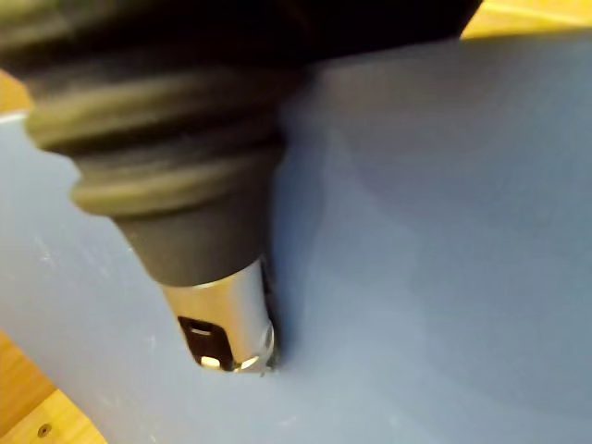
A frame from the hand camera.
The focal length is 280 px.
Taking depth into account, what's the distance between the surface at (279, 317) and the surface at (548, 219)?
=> 8.7 cm.
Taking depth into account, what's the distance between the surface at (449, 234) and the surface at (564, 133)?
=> 3.3 cm.
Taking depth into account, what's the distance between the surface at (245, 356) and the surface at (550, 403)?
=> 9.6 cm.
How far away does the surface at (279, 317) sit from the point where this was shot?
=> 11.1 cm.
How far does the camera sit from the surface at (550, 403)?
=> 8.4 cm.
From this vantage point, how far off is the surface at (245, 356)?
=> 8.7 cm.
